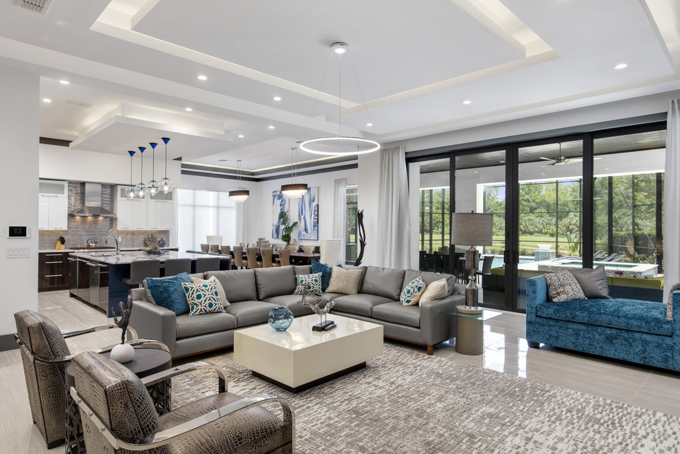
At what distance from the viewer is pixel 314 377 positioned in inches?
125

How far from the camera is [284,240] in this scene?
11.6 metres

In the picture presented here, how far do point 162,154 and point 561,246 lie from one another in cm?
746

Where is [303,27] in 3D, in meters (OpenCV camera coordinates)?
(-0.29, -1.56, 3.17)

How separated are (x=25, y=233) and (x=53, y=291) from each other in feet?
14.5

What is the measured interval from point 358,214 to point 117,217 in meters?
5.44

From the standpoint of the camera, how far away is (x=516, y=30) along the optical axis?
377cm

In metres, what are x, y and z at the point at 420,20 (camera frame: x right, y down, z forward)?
(0.61, -1.57, 3.07)

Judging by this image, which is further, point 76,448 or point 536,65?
point 536,65

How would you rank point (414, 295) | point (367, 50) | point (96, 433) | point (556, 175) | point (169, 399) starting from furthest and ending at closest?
point (556, 175), point (414, 295), point (367, 50), point (169, 399), point (96, 433)

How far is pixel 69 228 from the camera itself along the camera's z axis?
8.53 metres

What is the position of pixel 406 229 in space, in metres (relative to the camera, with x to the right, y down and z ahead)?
(1.18, 0.04, 7.16)

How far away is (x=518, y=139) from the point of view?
5.86 metres

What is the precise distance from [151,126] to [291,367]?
463 cm

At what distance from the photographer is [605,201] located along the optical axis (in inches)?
207

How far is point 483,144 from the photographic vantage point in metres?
6.23

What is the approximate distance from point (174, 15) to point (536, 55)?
10.7 ft

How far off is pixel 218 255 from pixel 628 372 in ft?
19.2

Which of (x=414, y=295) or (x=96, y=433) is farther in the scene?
(x=414, y=295)

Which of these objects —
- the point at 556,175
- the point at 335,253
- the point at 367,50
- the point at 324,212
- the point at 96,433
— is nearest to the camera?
the point at 96,433

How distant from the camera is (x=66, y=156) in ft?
25.9

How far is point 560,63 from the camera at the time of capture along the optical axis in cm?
387

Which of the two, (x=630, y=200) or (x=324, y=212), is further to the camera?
(x=324, y=212)
